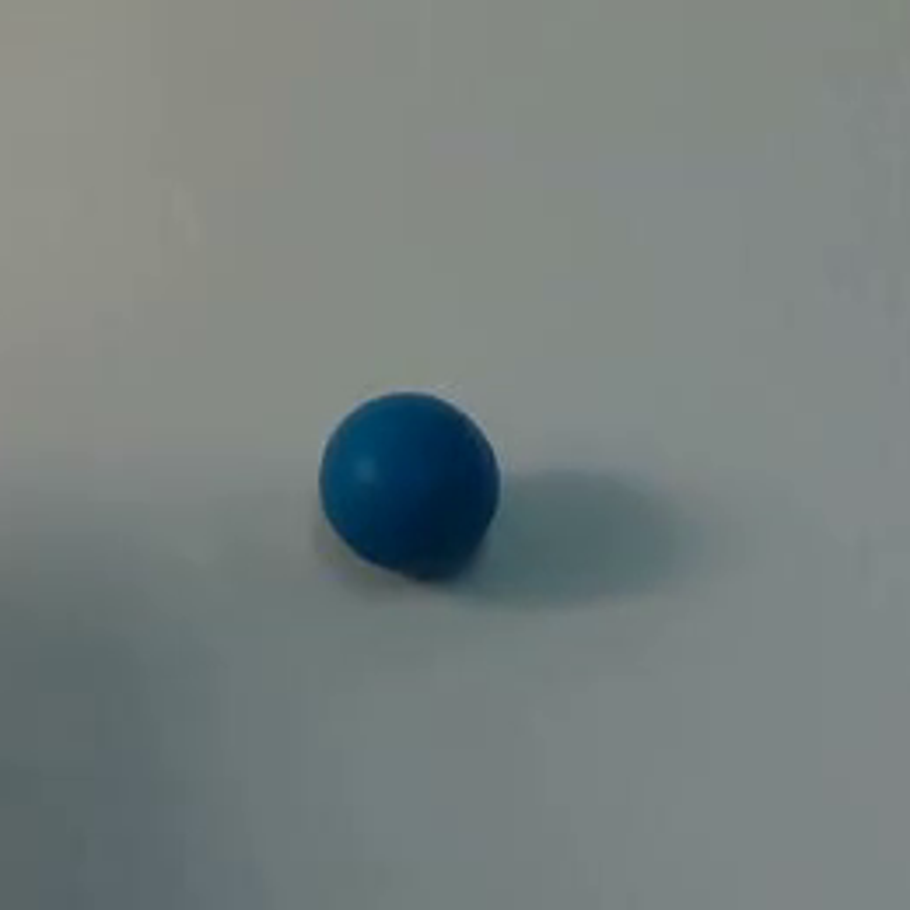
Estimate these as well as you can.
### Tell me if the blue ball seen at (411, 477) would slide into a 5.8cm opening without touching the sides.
Yes.

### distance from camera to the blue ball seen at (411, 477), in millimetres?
498

